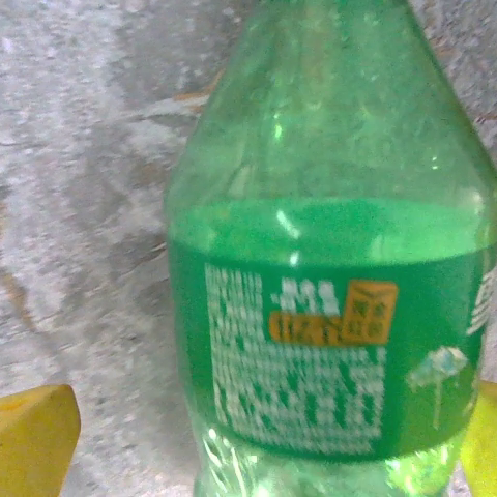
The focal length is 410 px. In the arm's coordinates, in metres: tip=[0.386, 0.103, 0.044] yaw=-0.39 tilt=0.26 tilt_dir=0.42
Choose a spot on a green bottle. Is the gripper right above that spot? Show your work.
Green bottle: at (331, 311)
Where the gripper would land: (264, 402)
Offset right in the image ≈ 0.005 m
Offset up in the image ≈ 0.036 m
Image right, in the arm's axes = (cos(yaw), sin(yaw)) = (cos(-0.39), sin(-0.39)) = (0.925, -0.380)
Image up, in the arm's axes = (-sin(yaw), cos(yaw)) = (0.380, 0.925)
Move = offset right · image right + offset up · image up = 0.005 · (0.925, -0.380) + 0.036 · (0.380, 0.925) = (0.018, 0.031) m
New position = tip + move = (0.386, 0.103) + (0.018, 0.031) = (0.404, 0.134) m
Length of the move = √(0.018² + 0.031²) = 0.036 m
Lined up (within 0.02 m)? 0.036 ≥ 0.02, so no
